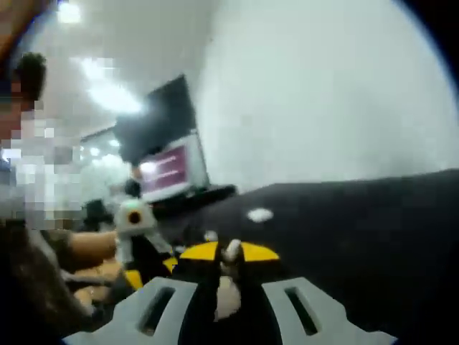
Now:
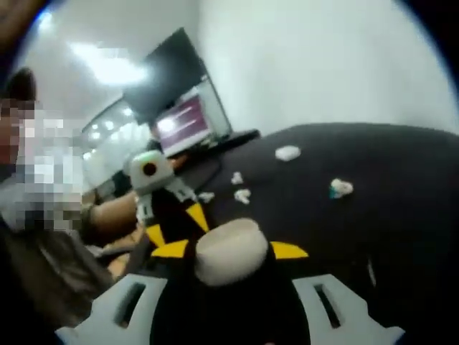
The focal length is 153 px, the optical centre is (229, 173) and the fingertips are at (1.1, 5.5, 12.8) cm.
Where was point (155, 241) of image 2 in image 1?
[133, 284]
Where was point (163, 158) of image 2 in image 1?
[147, 209]
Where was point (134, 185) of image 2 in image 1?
[117, 228]
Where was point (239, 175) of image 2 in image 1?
[212, 233]
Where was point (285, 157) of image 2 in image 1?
[257, 217]
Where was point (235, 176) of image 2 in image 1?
[208, 233]
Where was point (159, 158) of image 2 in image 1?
[144, 209]
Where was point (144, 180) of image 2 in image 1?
[128, 226]
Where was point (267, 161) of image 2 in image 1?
[240, 221]
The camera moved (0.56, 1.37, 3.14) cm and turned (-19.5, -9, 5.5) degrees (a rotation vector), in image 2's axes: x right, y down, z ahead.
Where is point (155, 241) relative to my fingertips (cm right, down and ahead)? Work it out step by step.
Same point in image 1: (133, 284)
Lens distortion: too large to triangulate
Depth: about 15.6 cm
Right of the camera: about -8.9 cm
Down from the camera: about 8.2 cm
From the fingertips = (right, down, depth) - fingertips = (-8.9, 8.2, 15.6) - (1.1, 5.5, 12.8) = (-10.0, 2.7, 2.8) cm
Between the fingers? no
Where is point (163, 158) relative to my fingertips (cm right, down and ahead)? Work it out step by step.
Same point in image 1: (147, 209)
Lens distortion: too large to triangulate
Depth: about 24.4 cm
Right of the camera: about -11.3 cm
Down from the camera: about -2.6 cm
From the fingertips = (right, down, depth) - fingertips = (-11.3, -2.6, 24.4) - (1.1, 5.5, 12.8) = (-12.4, -8.1, 11.6) cm
Between the fingers? no
